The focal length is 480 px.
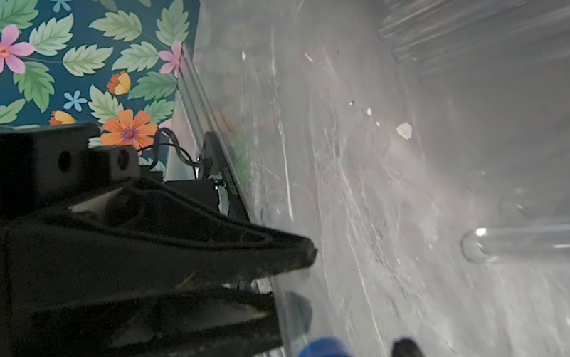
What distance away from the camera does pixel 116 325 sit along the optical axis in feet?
0.509

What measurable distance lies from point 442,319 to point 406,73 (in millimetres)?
116

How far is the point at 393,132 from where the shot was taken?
0.869ft

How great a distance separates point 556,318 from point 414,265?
8.1 centimetres

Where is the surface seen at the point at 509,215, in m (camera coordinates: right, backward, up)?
(0.093, -0.199, -0.013)

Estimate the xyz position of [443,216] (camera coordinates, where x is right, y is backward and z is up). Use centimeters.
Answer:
(7.7, -23.3, -1.5)

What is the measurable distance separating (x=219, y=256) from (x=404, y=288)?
14.6 centimetres

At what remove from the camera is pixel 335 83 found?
1.044 ft

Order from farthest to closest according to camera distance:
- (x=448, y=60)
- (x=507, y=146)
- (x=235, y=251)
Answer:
(x=448, y=60) > (x=507, y=146) > (x=235, y=251)

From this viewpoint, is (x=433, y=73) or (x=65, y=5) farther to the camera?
(x=65, y=5)

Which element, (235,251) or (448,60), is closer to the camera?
(235,251)

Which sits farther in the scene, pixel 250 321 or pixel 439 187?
pixel 439 187

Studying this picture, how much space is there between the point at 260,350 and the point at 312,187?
8.19 inches

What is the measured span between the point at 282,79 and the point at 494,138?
0.225m

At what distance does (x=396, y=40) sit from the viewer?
255 mm

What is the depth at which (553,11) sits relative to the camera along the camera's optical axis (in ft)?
0.558

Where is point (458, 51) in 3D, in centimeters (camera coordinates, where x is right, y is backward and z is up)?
(8.2, -21.5, 5.6)

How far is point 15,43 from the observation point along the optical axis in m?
0.678

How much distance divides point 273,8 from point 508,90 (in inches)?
10.41

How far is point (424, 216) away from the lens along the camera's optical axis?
0.247 meters

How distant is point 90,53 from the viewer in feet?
2.345

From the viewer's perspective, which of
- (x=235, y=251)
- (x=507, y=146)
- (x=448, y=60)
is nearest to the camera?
(x=235, y=251)

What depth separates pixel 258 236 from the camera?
167 mm
